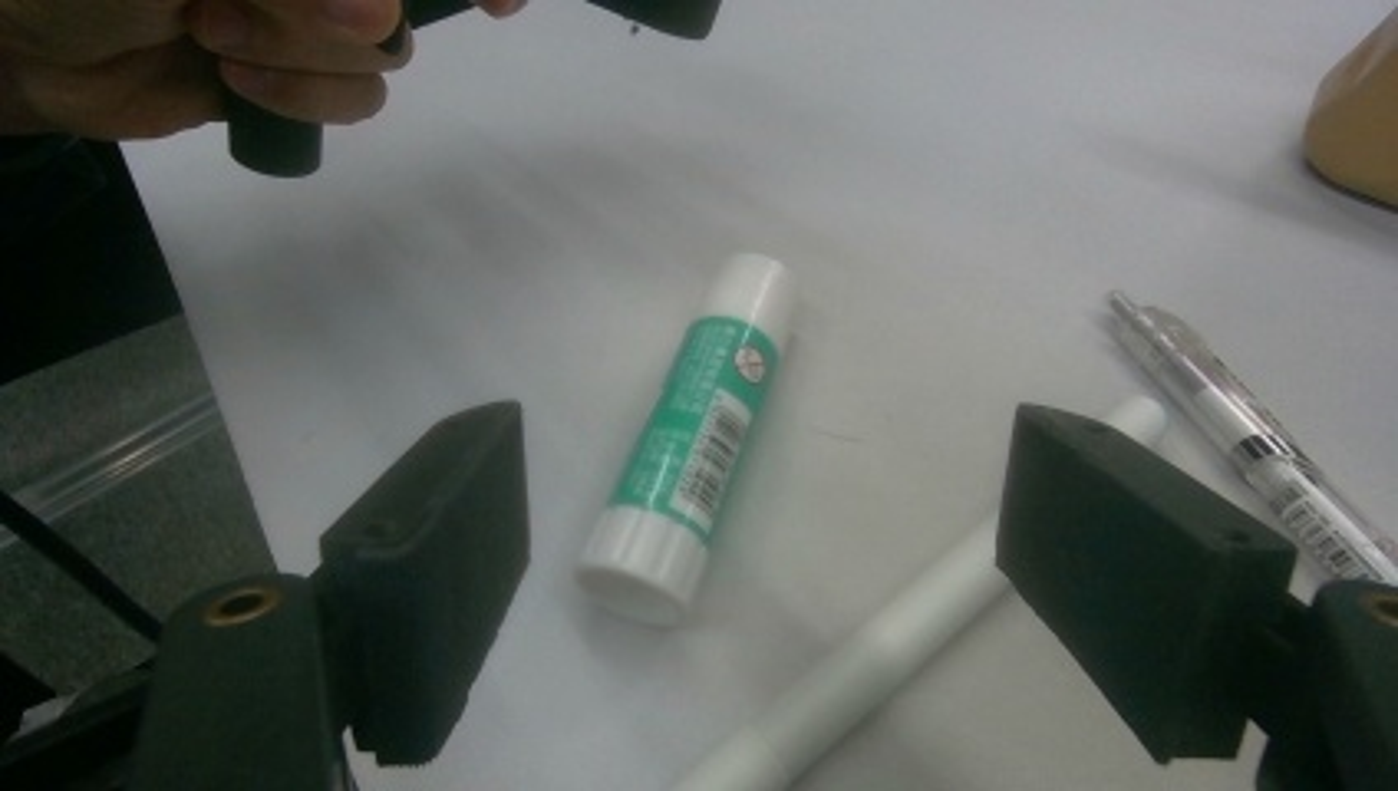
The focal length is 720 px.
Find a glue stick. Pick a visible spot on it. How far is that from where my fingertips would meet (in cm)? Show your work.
Where the fingertips would meet: at (754, 437), depth ≈ 11.2 cm
Glue stick: at (700, 430), depth ≈ 15.9 cm
Ahead = object depth - fingertip depth = 15.9 - 11.2 = 4.7 cm
Right of the fingertips ≈ -0.8 cm
Down from the fingertips ≈ 0.1 cm
Distance = √(ahead² + right² + down²) = √(4.7² + (-0.8)² + 0.1²) = 4.8 cm
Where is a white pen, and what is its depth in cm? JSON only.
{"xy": [891, 657], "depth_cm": 13.5}
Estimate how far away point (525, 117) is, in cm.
30.3
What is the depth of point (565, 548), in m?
0.168
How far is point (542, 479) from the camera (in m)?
0.182
